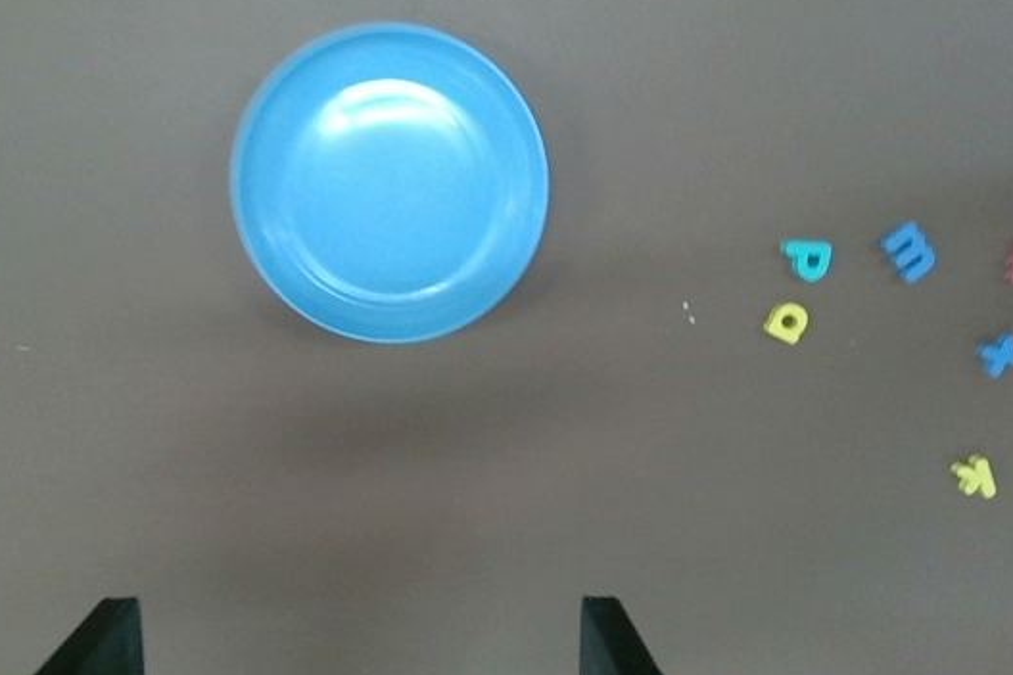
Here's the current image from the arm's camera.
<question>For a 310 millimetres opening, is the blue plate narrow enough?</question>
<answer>yes</answer>
